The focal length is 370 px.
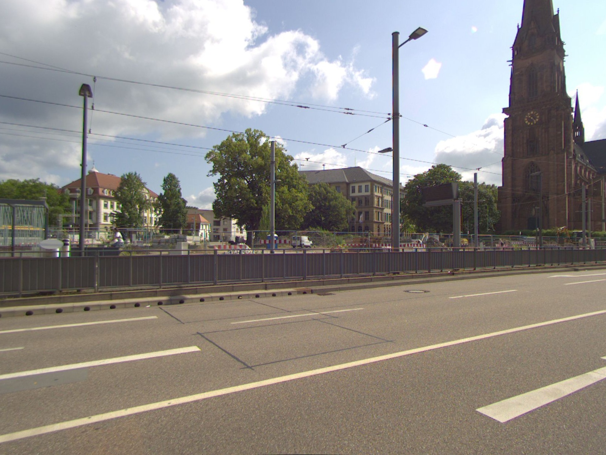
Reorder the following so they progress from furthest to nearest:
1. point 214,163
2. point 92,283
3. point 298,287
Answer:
1. point 214,163
2. point 298,287
3. point 92,283

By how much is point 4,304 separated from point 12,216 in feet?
37.2

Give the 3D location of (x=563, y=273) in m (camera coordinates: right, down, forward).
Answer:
(10.65, 1.81, 15.21)

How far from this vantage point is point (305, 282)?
11.5 m

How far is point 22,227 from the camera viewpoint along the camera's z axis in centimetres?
1674

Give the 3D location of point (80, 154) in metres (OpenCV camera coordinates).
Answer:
(-5.18, -1.63, 8.71)

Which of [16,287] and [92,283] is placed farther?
[92,283]

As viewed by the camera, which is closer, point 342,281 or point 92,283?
point 92,283

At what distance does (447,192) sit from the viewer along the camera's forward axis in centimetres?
1585

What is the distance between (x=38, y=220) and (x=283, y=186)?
5190cm

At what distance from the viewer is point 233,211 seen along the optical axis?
6564cm

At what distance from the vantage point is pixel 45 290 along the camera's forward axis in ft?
27.2

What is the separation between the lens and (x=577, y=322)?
20.4 feet

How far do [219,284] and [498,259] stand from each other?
13205 mm

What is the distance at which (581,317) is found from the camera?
21.6 feet

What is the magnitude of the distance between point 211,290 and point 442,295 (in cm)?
597

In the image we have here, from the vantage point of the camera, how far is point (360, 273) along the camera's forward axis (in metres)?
12.9

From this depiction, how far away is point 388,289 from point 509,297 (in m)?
3.19

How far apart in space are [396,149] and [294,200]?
55.0 metres

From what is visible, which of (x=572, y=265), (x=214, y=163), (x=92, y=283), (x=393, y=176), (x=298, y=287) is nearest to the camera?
(x=92, y=283)

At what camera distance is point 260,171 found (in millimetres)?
66398

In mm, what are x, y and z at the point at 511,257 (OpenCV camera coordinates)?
(9868, 1372, 17627)

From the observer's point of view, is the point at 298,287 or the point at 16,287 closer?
the point at 16,287
